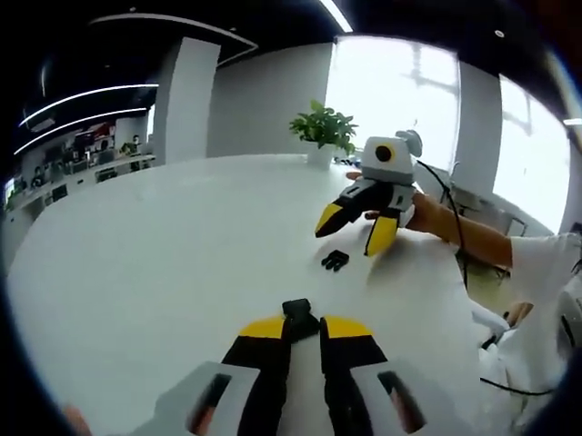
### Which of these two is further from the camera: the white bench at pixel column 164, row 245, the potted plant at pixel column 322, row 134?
potted plant

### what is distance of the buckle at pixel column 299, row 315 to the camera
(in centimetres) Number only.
12.7

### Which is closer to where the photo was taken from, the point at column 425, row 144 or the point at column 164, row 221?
point at column 164, row 221

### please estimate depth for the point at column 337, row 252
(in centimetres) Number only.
21.6

